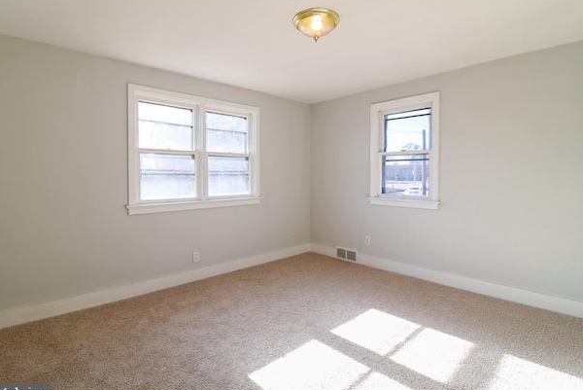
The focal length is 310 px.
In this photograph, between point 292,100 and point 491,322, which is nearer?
point 491,322

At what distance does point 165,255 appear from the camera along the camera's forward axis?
141 inches

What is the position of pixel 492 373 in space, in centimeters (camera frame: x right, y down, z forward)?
(132, 118, 200)

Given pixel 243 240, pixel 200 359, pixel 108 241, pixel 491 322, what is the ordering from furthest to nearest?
pixel 243 240, pixel 108 241, pixel 491 322, pixel 200 359

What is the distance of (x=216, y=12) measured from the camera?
2286mm

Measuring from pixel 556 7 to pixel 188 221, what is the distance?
3.91 meters

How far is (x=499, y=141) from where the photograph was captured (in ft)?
10.4

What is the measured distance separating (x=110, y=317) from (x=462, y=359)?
298 cm

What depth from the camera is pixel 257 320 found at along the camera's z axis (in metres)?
2.78

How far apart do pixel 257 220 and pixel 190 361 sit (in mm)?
2477

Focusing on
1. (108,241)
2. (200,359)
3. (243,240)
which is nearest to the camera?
(200,359)

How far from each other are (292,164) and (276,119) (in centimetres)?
77

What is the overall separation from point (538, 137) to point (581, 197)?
659 millimetres

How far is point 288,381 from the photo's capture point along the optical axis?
1944 millimetres

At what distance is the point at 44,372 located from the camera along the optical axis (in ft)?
6.64

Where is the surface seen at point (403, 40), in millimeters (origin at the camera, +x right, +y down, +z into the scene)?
(1005, -1383, 2745)

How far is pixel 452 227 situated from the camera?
357 cm

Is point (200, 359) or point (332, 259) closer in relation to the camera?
point (200, 359)

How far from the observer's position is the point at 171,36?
8.72ft

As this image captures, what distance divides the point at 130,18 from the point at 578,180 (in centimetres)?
406

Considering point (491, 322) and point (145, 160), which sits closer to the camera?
point (491, 322)

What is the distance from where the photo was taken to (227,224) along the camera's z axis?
13.6 ft

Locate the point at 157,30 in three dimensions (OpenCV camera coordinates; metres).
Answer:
(-1.10, -1.36, 2.55)
